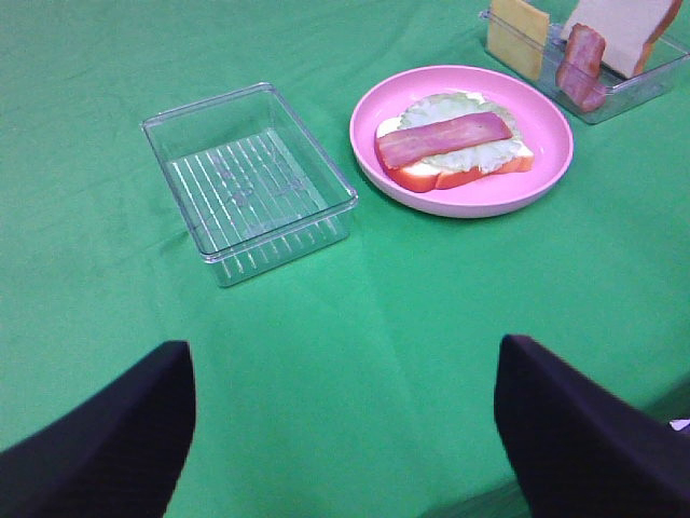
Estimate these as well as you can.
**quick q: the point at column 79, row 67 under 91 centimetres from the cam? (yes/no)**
yes

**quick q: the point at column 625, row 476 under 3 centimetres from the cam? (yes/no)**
no

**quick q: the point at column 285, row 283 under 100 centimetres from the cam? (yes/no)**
yes

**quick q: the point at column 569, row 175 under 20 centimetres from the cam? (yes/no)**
no

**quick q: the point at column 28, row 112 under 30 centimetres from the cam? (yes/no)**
no

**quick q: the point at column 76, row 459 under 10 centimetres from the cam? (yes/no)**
yes

